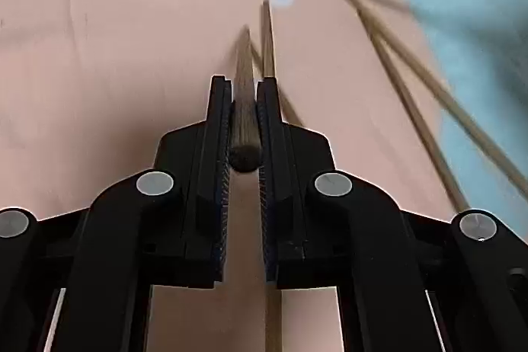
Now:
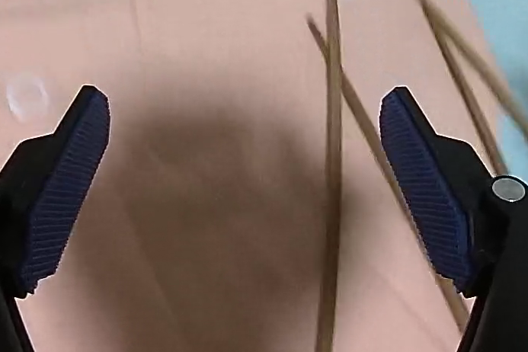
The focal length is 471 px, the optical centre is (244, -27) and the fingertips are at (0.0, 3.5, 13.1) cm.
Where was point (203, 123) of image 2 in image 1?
[143, 143]
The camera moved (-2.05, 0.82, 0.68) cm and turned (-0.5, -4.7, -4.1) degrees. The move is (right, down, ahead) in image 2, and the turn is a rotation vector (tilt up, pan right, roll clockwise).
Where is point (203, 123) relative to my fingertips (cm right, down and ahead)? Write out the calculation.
Match in image 1: (143, 143)
Lens distortion: too large to triangulate
Depth ≈ 24.6 cm
Right of the camera ≈ -2.3 cm
Down from the camera ≈ 8.2 cm
Offset = (right, down, depth) - fingertips = (-2.3, 8.2, 24.6) - (0.0, 3.5, 13.1) = (-2.3, 4.7, 11.5) cm
Between the fingers? no
